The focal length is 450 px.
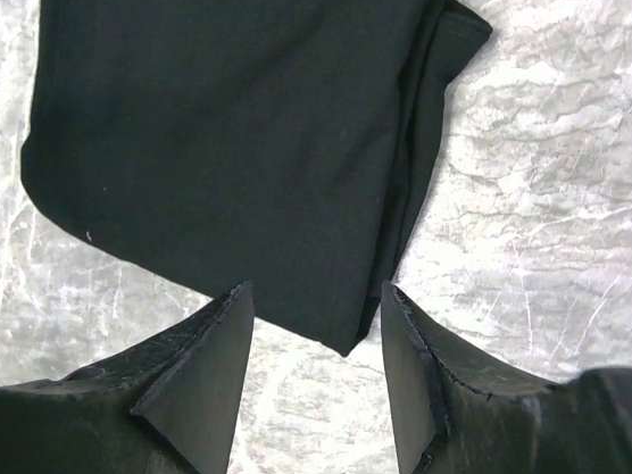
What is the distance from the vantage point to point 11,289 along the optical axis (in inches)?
16.82

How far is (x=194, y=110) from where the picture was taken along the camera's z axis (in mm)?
288

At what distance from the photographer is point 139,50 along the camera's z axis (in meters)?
0.297

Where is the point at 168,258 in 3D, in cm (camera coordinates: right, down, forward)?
(-10.0, 1.5, 30.8)

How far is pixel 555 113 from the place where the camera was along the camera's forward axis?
0.225m

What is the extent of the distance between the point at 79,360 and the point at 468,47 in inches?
15.93

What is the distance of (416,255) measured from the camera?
10.56 inches

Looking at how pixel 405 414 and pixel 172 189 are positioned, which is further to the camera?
pixel 172 189

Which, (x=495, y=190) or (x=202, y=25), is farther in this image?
(x=202, y=25)

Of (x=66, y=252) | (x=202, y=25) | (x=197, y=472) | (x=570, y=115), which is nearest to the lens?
(x=197, y=472)

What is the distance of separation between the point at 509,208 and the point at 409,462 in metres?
0.187

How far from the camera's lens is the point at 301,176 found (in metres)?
0.272

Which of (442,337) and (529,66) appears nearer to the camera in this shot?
(442,337)

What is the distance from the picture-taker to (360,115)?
0.828ft

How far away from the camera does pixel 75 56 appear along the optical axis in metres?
0.318

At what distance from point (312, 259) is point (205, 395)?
184 mm

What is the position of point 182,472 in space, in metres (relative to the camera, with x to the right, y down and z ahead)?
(-0.024, 0.043, 0.082)

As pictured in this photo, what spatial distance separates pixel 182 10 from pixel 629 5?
24.6 cm

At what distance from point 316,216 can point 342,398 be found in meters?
0.130

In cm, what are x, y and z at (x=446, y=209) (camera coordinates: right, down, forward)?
(7.5, -1.6, 25.6)

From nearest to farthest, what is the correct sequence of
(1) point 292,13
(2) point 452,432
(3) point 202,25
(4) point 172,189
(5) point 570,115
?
(2) point 452,432, (5) point 570,115, (1) point 292,13, (3) point 202,25, (4) point 172,189

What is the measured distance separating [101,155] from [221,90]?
10.3cm

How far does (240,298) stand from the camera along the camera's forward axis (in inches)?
5.20
